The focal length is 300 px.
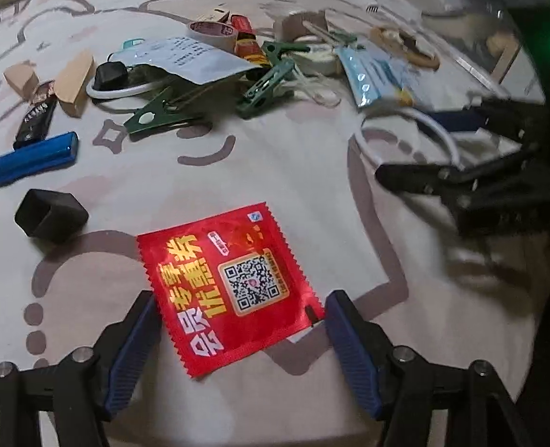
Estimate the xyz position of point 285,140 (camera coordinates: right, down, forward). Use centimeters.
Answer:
(0.7, -5.1, 17.8)

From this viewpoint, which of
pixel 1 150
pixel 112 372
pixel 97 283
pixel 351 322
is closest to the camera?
pixel 112 372

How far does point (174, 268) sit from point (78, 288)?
51 mm

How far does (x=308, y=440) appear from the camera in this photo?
0.097 metres

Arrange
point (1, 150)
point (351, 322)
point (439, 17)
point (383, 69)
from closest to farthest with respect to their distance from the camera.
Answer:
1. point (351, 322)
2. point (1, 150)
3. point (383, 69)
4. point (439, 17)

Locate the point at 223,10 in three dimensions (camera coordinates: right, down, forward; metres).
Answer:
(-0.049, -0.233, 0.257)

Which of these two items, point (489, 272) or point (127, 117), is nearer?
point (489, 272)

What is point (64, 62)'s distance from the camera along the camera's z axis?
0.209m

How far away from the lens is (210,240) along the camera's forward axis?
127mm

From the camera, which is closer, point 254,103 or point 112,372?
point 112,372

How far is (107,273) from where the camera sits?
0.120 meters

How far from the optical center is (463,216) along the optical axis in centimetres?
11.2

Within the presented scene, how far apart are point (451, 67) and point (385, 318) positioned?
36.7cm

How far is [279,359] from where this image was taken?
0.113 meters

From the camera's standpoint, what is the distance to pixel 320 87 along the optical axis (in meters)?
0.215

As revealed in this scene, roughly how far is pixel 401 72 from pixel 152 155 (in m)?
0.221

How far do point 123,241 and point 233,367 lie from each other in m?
0.079

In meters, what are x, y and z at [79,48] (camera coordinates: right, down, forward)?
(-0.205, -0.192, 0.224)

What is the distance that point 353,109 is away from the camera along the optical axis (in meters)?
0.208

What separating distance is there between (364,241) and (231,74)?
0.125m

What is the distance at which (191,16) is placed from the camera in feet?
0.908

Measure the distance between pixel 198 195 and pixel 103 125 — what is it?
0.094 m

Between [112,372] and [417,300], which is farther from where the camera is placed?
[417,300]
